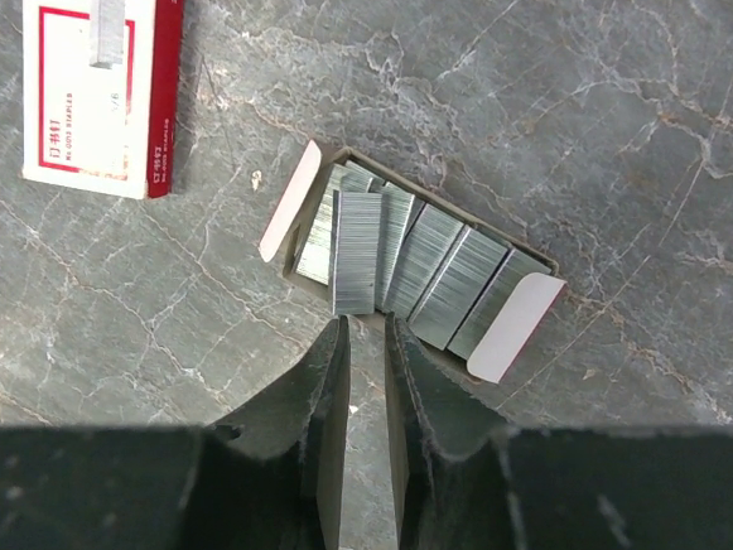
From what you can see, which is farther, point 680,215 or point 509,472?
point 680,215

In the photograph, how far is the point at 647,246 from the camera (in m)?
0.158

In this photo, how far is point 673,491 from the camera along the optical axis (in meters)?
0.031

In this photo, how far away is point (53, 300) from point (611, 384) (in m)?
0.184

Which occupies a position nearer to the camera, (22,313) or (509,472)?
(509,472)

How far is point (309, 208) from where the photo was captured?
15.7cm

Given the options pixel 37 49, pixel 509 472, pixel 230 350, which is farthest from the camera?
pixel 230 350

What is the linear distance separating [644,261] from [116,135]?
0.155 m

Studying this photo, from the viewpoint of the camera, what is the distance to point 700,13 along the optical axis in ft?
0.463

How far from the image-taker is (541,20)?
146 millimetres

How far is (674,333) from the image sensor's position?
0.164m

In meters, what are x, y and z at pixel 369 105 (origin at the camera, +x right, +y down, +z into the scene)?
(0.001, -0.049, 0.156)

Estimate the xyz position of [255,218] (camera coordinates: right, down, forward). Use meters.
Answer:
(-0.034, -0.017, 0.168)

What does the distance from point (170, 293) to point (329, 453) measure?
0.111 metres

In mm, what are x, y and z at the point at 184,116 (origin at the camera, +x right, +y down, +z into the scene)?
(-54, -47, 163)

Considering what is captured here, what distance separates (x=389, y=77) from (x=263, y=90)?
0.037 m

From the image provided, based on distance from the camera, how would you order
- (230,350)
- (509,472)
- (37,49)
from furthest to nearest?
(230,350), (37,49), (509,472)

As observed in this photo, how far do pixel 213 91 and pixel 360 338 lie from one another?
8.7 cm

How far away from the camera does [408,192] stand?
0.526 feet

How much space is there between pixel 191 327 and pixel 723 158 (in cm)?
16.8

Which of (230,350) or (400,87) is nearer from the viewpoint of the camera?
(400,87)

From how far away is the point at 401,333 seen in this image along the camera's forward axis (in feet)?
0.422

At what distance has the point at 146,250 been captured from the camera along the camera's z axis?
17.5 cm
